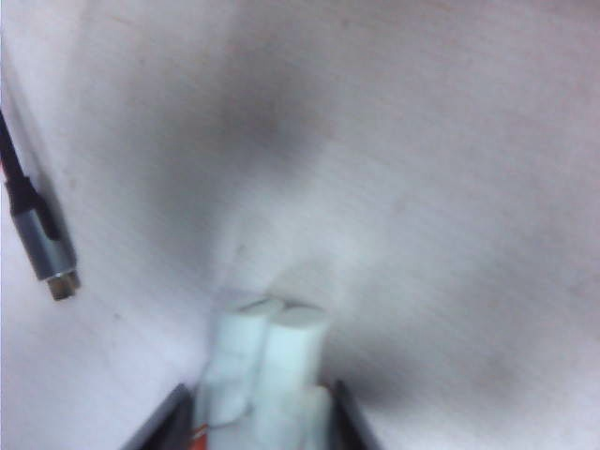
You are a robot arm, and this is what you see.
[request] Find the depth of the white doll located at 272,356. [inches] Just the number.
[reply] 3.9
[request] How much distance separates the camera from point 484,125? [inches] Just the number.
[reply] 3.3
[request] What's farther from the viewpoint: point 564,248 or point 112,15?
[reply] point 112,15
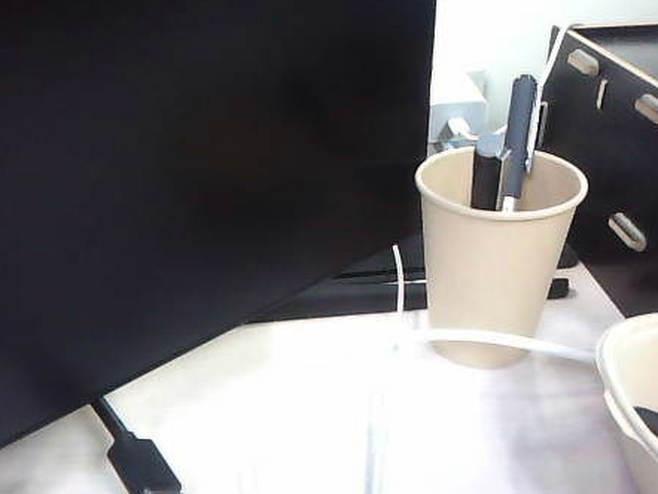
[request] Find the depth of point 425,408. [inches] Just the number.
[reply] 12.2
[request] How much distance separates the camera from point 646,103? [inches] Just the number.
[reply] 13.1
[request] What's farther from the viewpoint: point 599,475 or point 627,433?
[reply] point 599,475
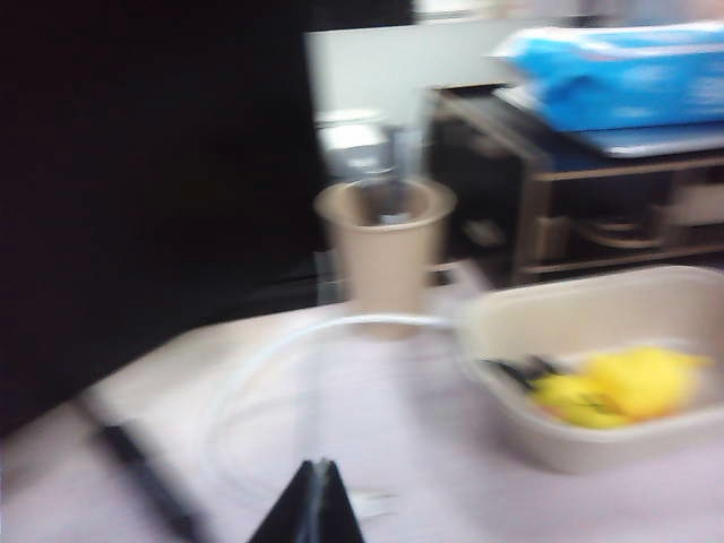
[request] Find the depth of point 658,180. [inches] Just the number.
[reply] 12.5
[request] How much distance separates the camera from point 13,501? [inches] Just the number.
[reply] 9.8
[request] What's farther from the viewpoint: point 500,246 or point 665,458?
[reply] point 500,246
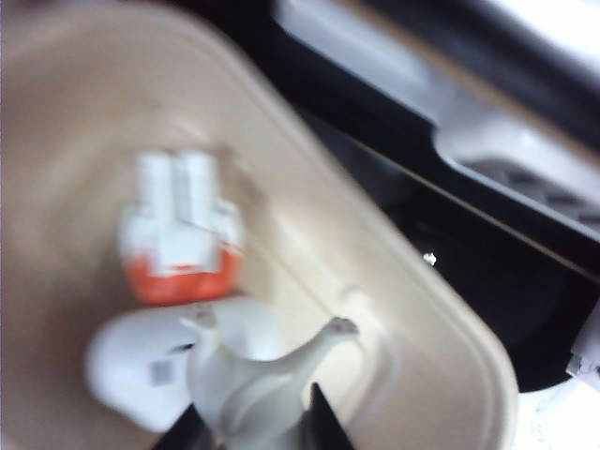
[request] Find the depth of point 444,370. [inches] Just the number.
[reply] 5.9
[request] How much distance separates the camera from point 348,54? [inches] Just the number.
[reply] 4.6
[request] What's farther from the viewpoint: the white doll located at 249,384 or point 262,316?
[reply] point 262,316
